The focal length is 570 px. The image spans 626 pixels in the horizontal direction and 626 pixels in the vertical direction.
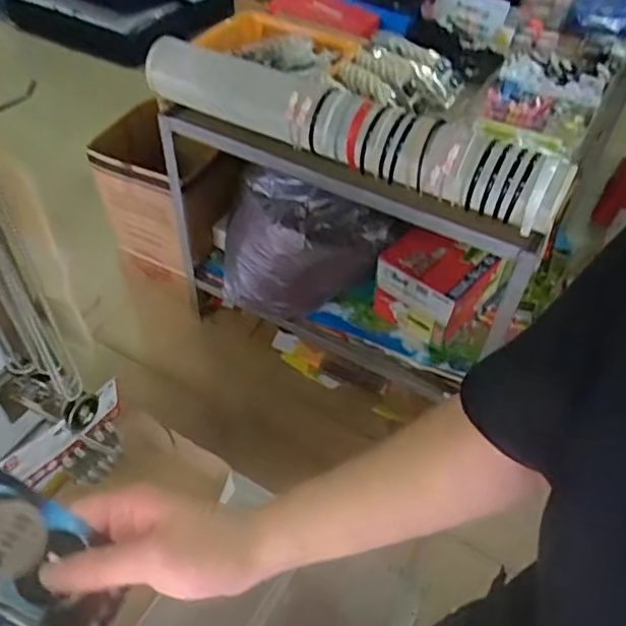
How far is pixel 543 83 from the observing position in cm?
162.1

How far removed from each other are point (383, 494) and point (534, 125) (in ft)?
4.443

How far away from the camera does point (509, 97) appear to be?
154.2 cm

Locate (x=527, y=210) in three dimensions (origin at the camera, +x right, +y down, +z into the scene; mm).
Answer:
(426, -202, 1135)

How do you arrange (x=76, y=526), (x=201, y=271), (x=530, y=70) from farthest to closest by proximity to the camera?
(x=201, y=271) → (x=530, y=70) → (x=76, y=526)

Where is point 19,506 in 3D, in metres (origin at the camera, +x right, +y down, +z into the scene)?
(-0.162, 0.107, 0.317)

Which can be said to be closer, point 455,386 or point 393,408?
point 455,386

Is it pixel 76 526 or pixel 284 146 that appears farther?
pixel 284 146

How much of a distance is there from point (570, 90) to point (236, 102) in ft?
3.157

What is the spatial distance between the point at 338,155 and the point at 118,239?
3.171ft

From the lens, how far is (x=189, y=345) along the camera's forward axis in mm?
1895

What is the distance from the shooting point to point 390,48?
5.351 feet

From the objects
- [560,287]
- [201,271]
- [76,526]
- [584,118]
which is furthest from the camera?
[560,287]

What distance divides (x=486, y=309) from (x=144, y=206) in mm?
1111

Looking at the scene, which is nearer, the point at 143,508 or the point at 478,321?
the point at 143,508

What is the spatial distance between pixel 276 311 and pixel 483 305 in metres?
0.639

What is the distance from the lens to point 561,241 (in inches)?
89.02

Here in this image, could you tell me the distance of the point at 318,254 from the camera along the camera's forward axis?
63.19 inches

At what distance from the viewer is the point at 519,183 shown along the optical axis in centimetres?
112.6

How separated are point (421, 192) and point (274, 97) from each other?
411 mm

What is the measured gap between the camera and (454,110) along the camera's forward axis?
5.005ft

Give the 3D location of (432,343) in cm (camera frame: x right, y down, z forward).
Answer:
(36.0, 9.3, 172.7)

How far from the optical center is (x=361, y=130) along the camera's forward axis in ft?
3.986
